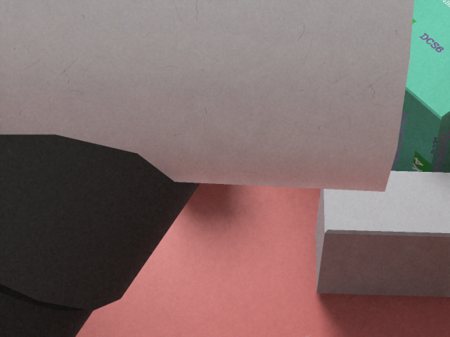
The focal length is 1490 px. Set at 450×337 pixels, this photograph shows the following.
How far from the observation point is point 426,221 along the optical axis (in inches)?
24.42

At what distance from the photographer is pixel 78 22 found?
0.934 ft

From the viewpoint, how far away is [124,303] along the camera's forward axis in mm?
652

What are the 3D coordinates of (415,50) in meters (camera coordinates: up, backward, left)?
(0.052, -0.651, -0.084)

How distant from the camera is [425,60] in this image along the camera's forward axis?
2.126 ft

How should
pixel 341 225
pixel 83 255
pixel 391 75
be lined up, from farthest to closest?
pixel 341 225
pixel 83 255
pixel 391 75

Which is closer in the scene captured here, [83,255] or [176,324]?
[83,255]

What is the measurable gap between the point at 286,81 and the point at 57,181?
0.053 m

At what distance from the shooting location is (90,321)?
0.647 m

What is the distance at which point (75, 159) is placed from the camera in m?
0.305

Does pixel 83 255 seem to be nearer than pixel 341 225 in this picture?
Yes

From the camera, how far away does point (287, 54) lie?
0.938 ft

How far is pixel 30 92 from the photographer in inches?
11.58

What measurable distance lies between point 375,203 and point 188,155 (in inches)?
12.80

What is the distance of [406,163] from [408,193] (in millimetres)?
46

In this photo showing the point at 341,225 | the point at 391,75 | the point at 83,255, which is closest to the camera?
the point at 391,75

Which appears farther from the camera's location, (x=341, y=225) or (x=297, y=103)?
(x=341, y=225)

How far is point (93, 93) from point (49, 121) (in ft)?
0.039

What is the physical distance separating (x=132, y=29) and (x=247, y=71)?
2.4 cm

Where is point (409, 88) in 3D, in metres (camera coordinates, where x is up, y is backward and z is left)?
(0.035, -0.639, -0.079)

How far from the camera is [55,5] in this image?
0.284 m

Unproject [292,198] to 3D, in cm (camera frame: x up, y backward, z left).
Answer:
(-1.4, -68.7, -3.1)

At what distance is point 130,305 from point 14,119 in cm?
36.0
